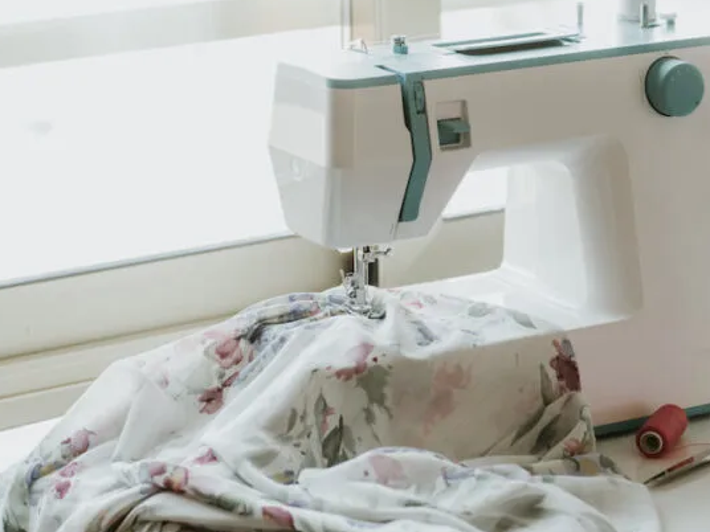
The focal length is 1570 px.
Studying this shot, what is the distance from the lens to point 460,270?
192 cm

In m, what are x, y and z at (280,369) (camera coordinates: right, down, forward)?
(-0.06, 0.08, 1.21)

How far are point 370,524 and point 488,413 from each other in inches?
8.0

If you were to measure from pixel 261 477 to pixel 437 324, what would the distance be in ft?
0.75

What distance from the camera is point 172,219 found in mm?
1801

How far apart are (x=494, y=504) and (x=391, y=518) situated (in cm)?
7

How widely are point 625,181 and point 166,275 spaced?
635mm

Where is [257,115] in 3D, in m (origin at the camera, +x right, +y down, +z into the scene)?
(-0.11, -0.18, 1.83)

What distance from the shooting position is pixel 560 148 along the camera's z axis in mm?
1286

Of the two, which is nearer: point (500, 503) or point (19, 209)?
point (500, 503)

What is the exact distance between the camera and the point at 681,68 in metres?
1.29

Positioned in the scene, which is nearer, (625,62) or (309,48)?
(625,62)

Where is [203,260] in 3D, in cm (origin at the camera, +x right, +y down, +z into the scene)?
(-17, -1, 177)

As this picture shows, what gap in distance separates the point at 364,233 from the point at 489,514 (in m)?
0.26

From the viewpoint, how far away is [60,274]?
1.70m

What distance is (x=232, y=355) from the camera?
4.08ft

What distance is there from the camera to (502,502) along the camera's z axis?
1.09 metres

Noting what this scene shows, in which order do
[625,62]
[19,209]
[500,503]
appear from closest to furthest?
1. [500,503]
2. [625,62]
3. [19,209]

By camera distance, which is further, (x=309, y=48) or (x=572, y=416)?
(x=309, y=48)

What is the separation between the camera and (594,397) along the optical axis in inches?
51.4

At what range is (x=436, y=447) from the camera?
1.21m

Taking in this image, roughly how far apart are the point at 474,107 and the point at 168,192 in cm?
65

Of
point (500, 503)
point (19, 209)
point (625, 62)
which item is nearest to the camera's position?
point (500, 503)
